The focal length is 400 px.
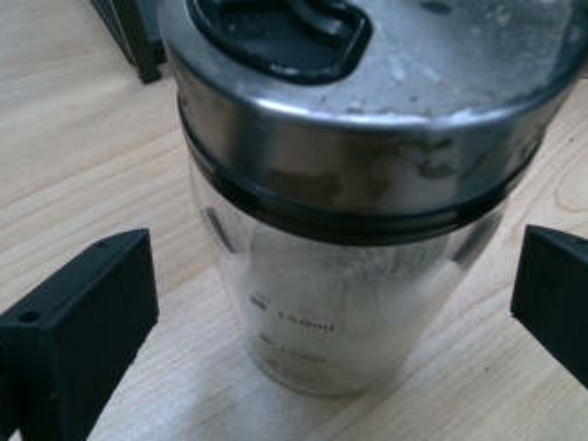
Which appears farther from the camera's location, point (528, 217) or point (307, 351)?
point (528, 217)

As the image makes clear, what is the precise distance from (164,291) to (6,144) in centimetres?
13.0

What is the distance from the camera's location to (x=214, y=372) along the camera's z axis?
14.2 cm

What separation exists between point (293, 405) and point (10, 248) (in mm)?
138

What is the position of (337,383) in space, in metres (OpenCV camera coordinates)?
(0.014, 0.051, 0.124)

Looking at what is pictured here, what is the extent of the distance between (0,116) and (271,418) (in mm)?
217

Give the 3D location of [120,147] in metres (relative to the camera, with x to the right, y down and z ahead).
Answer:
(-0.089, -0.037, 0.205)

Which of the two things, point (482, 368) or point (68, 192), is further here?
point (68, 192)

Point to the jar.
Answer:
(344, 276)

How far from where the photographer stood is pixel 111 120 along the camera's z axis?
21.6 cm

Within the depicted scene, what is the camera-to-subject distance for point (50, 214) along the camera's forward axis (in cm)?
18.2

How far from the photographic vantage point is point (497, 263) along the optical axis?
16.7 cm

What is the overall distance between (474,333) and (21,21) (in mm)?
334

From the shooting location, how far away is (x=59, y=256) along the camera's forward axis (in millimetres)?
169

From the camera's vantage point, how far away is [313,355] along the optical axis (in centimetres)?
10.4

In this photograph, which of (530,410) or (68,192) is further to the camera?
(68,192)

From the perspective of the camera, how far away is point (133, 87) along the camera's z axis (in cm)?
23.0

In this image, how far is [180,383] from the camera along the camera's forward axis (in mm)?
140
